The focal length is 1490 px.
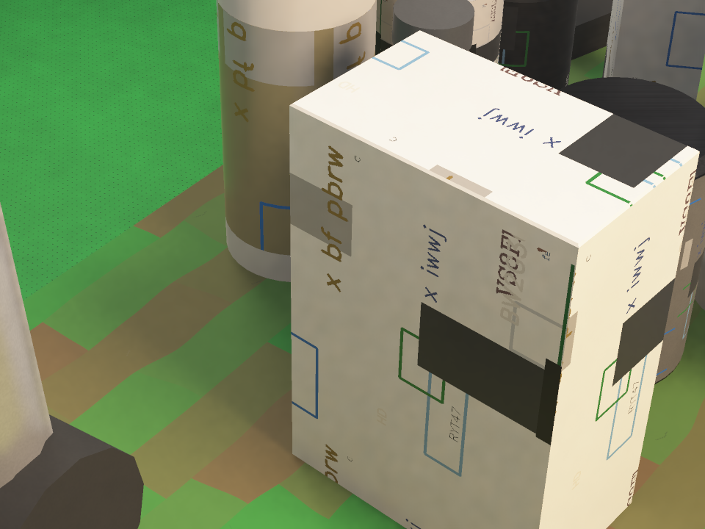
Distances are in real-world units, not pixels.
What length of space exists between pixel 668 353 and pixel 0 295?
1.051 ft

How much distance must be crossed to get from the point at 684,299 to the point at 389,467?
141mm

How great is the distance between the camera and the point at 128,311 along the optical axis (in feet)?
2.106

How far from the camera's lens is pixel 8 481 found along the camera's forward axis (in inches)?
15.45

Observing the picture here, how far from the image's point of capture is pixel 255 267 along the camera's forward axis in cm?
66.1

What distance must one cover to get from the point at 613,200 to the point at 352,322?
0.111 meters

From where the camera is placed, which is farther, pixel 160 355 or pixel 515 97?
pixel 160 355

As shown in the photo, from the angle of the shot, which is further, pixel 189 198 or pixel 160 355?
pixel 189 198

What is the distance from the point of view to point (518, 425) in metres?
0.475

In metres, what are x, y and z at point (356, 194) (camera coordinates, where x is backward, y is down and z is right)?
(-0.476, -0.022, 0.001)

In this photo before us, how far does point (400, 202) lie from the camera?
0.463 meters

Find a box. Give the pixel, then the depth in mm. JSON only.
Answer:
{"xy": [477, 290], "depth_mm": 458}

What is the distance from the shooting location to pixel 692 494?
563 millimetres

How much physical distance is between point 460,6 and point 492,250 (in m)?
0.139

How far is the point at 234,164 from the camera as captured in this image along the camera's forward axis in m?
0.637

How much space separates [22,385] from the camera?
382mm

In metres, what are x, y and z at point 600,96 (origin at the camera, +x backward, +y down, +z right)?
(-0.578, -0.065, 0.096)

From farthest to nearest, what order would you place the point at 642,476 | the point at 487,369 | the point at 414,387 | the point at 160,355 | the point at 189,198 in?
the point at 189,198, the point at 160,355, the point at 642,476, the point at 414,387, the point at 487,369
